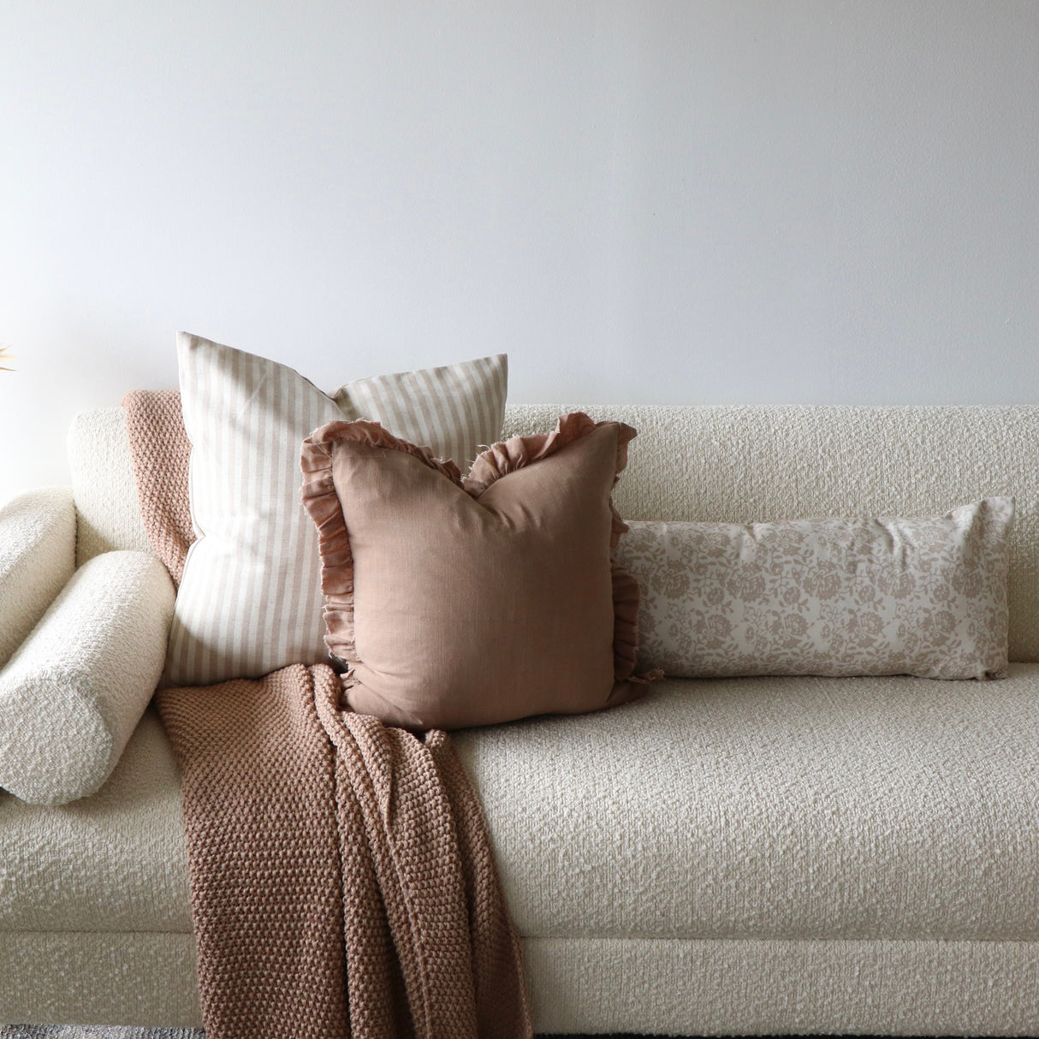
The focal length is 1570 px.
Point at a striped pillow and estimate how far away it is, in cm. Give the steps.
Pixel: (263, 495)
Opposite edges: (166, 679), (500, 354)
Apparent size = √((500 − 166)² + (679 − 354)²) = 466 px
True size ≈ 74.9 cm
Distance = focal length × true size ÷ apparent size = 1570 × 74.9 ÷ 466 = 252.3 cm
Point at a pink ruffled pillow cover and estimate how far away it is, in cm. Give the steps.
Pixel: (476, 574)
Opposite edges: (305, 503), (656, 674)
Apparent size = √((656 − 305)² + (674 − 503)²) = 390 px
True size ≈ 59.3 cm
Distance = focal length × true size ÷ apparent size = 1570 × 59.3 ÷ 390 = 238.7 cm
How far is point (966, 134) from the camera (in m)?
2.91
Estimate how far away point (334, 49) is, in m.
2.83
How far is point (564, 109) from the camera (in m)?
2.88
